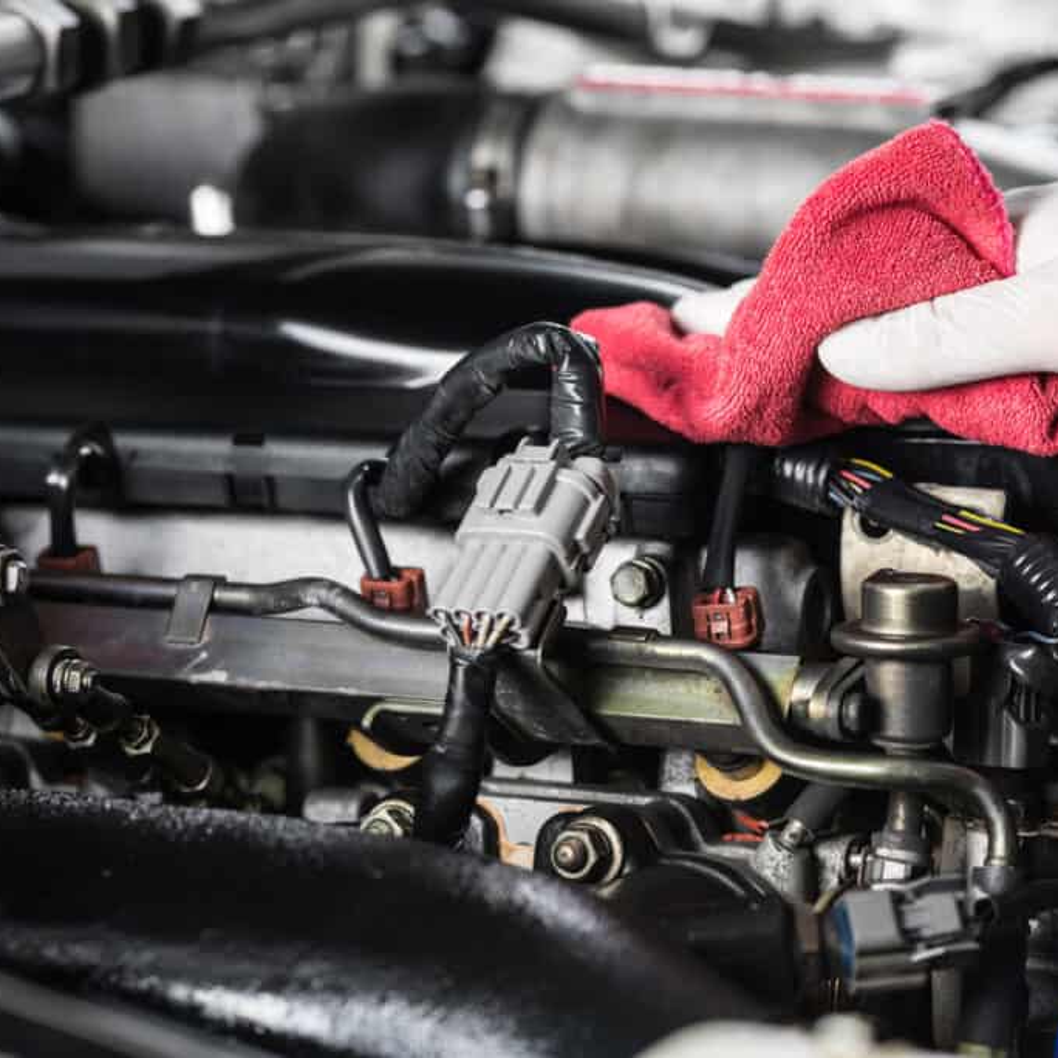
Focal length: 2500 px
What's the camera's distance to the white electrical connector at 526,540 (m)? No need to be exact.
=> 0.63 m
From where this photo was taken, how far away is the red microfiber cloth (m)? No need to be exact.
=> 0.66 m
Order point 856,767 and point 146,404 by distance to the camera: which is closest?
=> point 856,767
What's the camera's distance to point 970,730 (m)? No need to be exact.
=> 0.67 m
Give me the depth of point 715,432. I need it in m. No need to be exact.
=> 0.66 m
